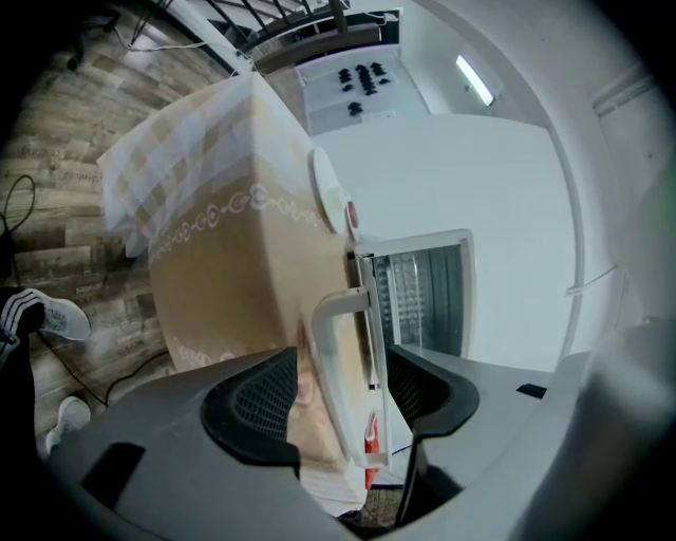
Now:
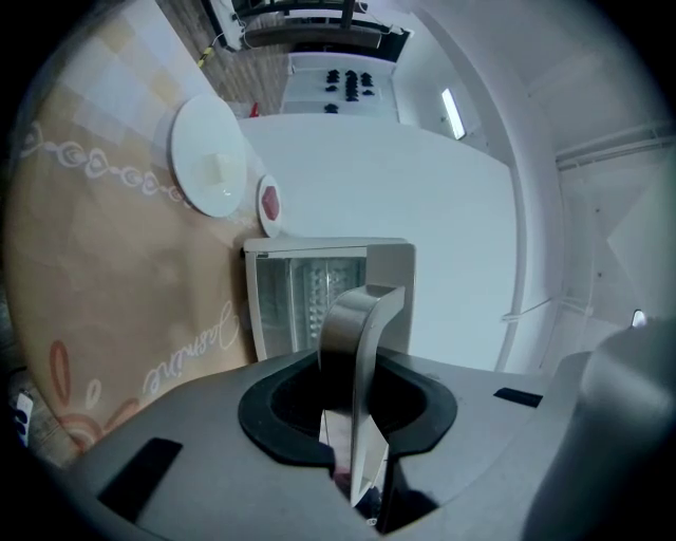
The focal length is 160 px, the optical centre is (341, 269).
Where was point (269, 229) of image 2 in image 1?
[355, 235]
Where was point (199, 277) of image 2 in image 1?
[339, 275]
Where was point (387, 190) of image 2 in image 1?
[437, 181]
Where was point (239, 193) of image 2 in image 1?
[342, 214]
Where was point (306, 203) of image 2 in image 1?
[370, 207]
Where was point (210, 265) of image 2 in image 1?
[341, 267]
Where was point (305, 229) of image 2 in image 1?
[373, 230]
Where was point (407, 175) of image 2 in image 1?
[452, 163]
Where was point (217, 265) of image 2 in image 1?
[342, 266]
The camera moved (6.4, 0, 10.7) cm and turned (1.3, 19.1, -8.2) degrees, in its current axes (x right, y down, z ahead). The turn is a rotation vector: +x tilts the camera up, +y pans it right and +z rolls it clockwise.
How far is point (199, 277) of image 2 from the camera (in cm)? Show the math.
In image 1: (339, 275)
Lens distortion: too large to triangulate
Depth by eye ≈ 14.1 cm
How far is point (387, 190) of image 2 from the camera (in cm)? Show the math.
In image 1: (437, 181)
Lens distortion: too large to triangulate
Depth by eye ≈ 59.0 cm
